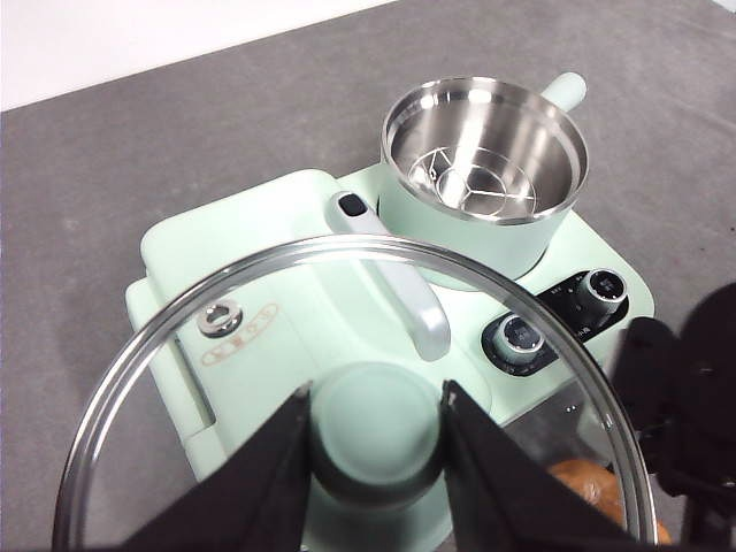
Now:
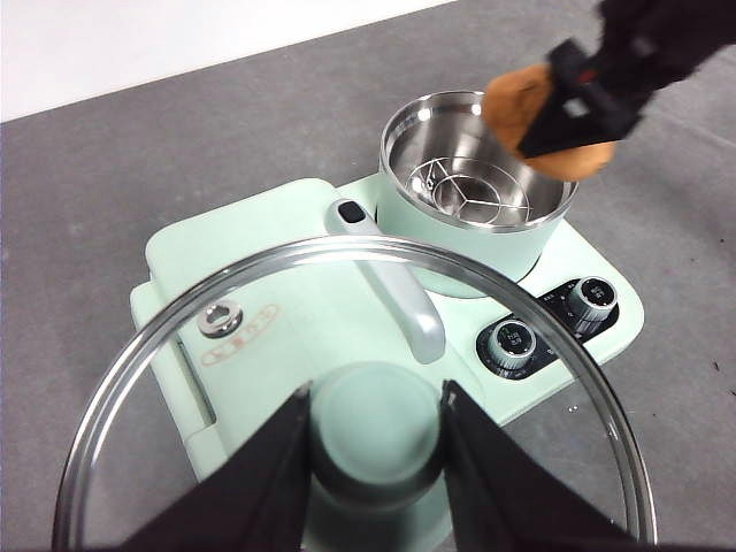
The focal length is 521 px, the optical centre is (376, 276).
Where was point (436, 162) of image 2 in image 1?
[439, 152]
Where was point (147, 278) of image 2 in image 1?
[144, 275]
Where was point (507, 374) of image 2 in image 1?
[514, 370]
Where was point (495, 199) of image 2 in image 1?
[500, 189]
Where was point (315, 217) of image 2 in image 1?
[315, 211]
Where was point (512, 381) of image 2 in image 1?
[518, 377]
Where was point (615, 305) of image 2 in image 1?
[625, 297]
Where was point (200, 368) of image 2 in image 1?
[199, 368]
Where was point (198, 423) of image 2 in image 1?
[197, 424]
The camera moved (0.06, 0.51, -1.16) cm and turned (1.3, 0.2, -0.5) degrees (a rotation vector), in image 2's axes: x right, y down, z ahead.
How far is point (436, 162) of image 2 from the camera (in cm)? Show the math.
In image 1: (439, 152)
Lens distortion: small
Without the rotation = (439, 152) rotated by (-1.3, -0.2, 0.5) degrees = (438, 165)
Disparity in y = 165 - 162 = 3 px, too small to triangulate
Depth ≈ 45.5 cm
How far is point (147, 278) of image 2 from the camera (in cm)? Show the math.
In image 1: (144, 275)
Lens distortion: small
Without the rotation = (144, 275) rotated by (-1.3, -0.2, 0.5) degrees = (142, 285)
Disparity in y = 285 - 278 = 7 px, too small to triangulate
Depth ≈ 48.7 cm
